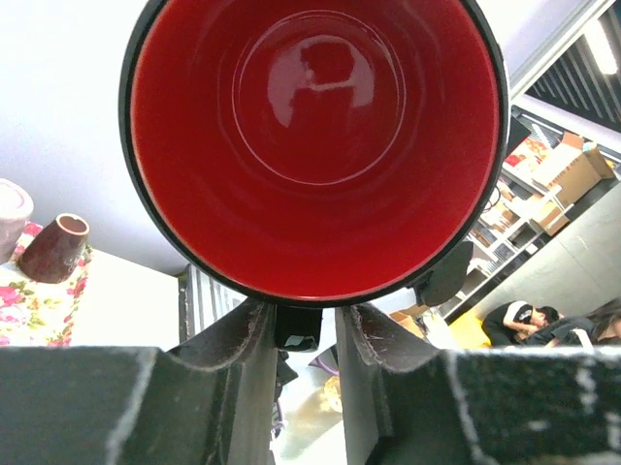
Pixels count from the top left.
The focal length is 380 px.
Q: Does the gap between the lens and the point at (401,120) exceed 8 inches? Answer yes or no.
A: no
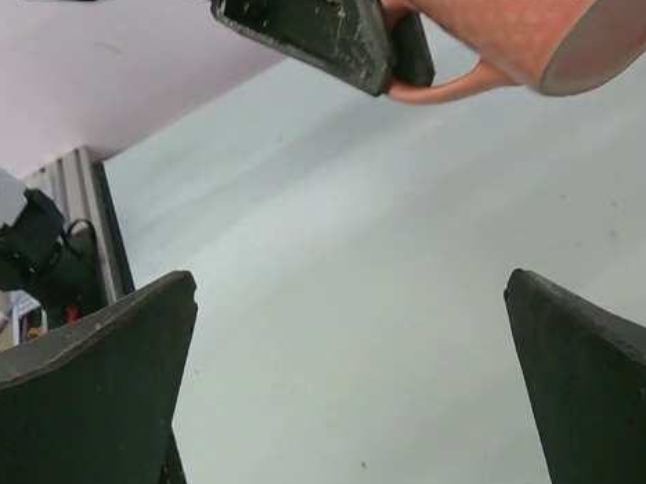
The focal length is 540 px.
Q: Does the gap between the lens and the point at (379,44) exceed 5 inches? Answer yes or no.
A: yes
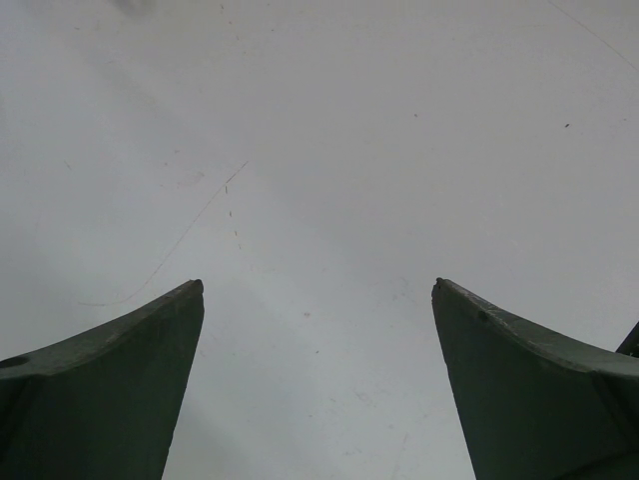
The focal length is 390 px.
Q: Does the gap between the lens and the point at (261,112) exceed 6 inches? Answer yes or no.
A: yes
